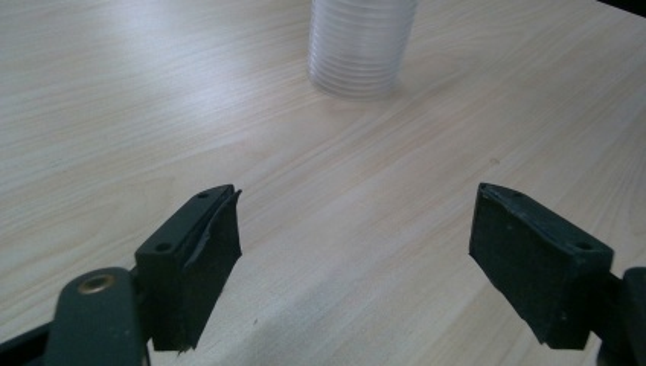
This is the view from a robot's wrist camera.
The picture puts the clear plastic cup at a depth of 21.5 cm.
